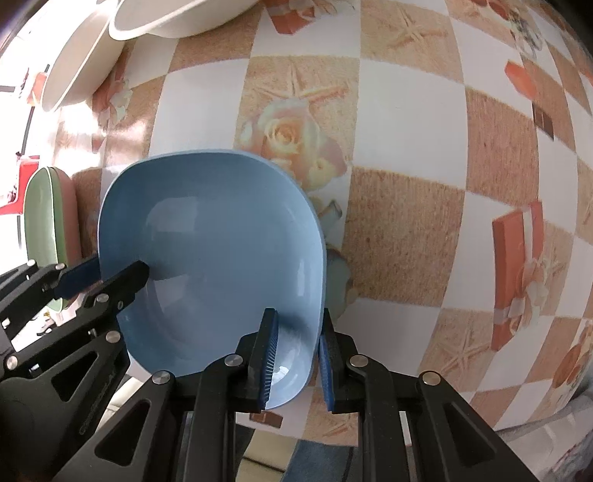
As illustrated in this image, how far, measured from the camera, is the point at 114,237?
0.381ft

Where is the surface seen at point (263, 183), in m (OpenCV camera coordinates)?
(-0.015, -0.026, 0.106)

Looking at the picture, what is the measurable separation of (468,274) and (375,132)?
0.346 ft

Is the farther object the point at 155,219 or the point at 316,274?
the point at 155,219

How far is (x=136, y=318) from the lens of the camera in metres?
0.123

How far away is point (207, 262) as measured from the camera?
0.128m

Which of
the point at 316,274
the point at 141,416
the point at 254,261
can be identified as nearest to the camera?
the point at 141,416

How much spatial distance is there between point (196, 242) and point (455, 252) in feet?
0.506

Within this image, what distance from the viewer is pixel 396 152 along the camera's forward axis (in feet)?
0.404

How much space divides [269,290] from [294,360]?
40 mm

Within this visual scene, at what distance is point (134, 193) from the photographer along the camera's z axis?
0.112m

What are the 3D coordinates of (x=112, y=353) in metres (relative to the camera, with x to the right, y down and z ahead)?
(-0.076, 0.045, 0.067)

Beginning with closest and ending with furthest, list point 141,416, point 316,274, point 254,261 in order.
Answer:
point 141,416 → point 316,274 → point 254,261

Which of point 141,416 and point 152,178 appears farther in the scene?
point 152,178

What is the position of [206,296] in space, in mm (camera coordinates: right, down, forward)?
(-53, 32, 130)

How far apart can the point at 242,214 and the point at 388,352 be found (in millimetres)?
129

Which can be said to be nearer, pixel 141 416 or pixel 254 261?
pixel 141 416

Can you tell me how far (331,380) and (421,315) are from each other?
98mm

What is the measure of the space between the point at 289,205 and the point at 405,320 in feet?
0.339

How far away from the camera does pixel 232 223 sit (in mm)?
120

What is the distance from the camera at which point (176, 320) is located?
0.433 feet

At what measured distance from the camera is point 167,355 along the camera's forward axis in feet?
0.410

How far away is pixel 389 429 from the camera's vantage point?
0.040 meters
